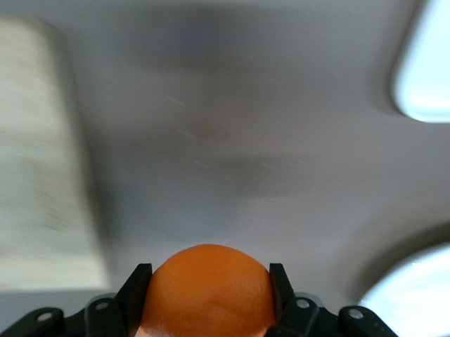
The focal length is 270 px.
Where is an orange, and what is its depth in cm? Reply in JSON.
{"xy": [211, 291], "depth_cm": 12.1}
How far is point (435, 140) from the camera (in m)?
0.229
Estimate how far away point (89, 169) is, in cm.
20.9
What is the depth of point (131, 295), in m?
0.123
